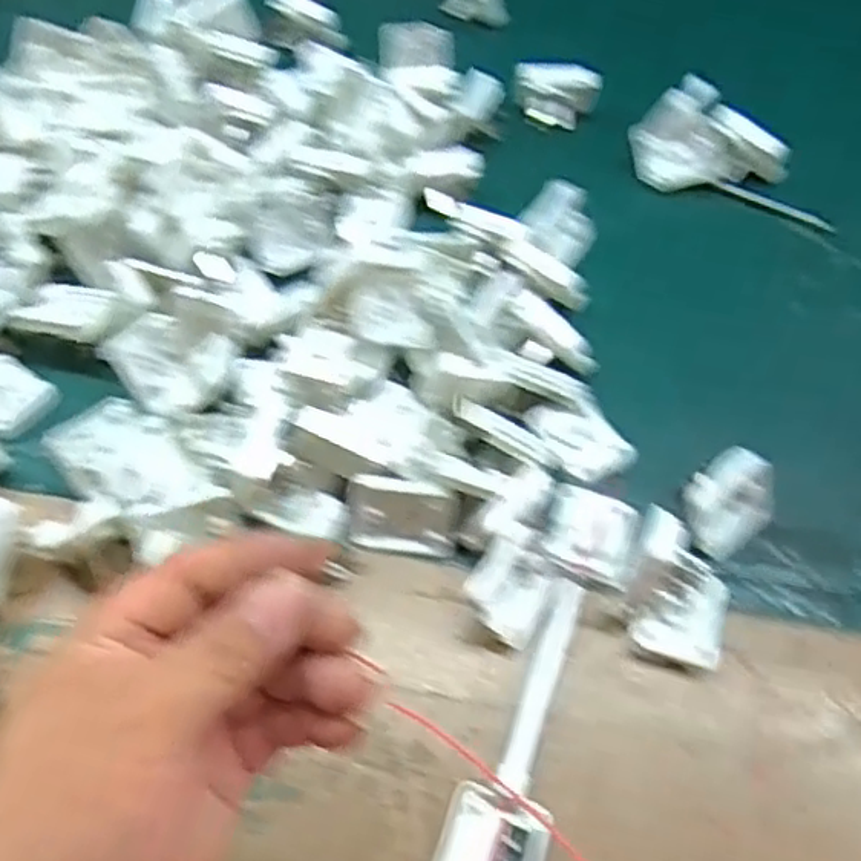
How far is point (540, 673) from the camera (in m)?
0.410
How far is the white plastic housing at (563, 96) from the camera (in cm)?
64.4
